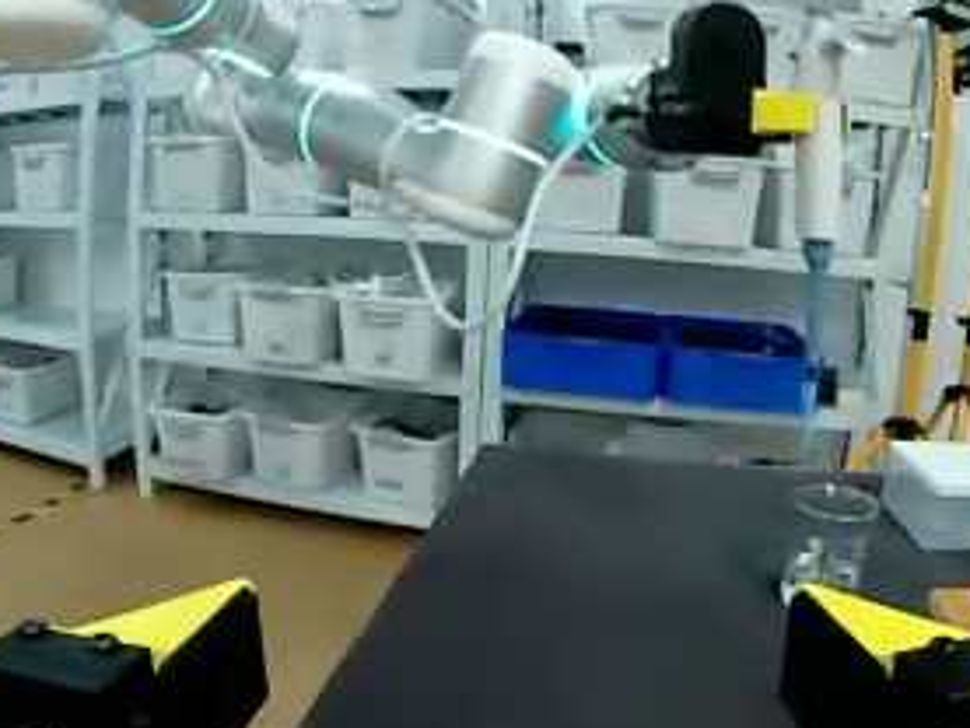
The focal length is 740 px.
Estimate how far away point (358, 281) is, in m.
2.135
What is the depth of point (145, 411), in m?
2.245
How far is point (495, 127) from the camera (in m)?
0.619
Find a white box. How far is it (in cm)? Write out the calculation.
Position in the image: (698, 208)
Edges: (649, 204), (758, 204)
Span in the image = 758 - 649 = 109 px
True span ~ 27.6 cm
Depth = focal length * true span / span in the image = 740 * 27.6 / 109 = 187.4 cm
